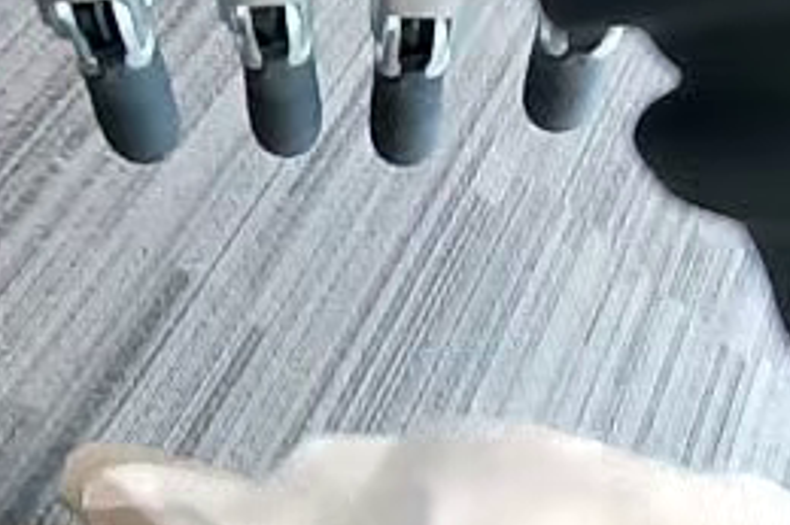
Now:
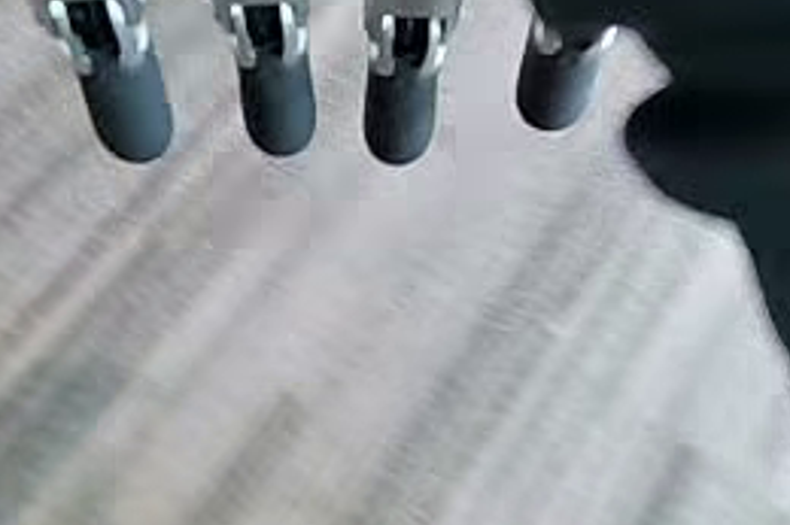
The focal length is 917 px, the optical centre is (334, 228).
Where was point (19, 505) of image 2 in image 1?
out of view
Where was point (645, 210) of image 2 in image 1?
hidden
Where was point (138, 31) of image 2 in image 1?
on the gripper
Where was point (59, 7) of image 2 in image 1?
on the gripper
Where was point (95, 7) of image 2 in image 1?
on the gripper
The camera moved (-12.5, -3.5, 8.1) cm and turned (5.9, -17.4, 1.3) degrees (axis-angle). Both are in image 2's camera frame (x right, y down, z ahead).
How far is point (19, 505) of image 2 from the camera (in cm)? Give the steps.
Match in image 1: out of view, so can't triangulate
Estimated depth ≈ 46.4 cm
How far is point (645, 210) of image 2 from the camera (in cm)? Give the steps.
Match in image 1: hidden, so can't triangulate
Estimated depth ≈ 59.7 cm
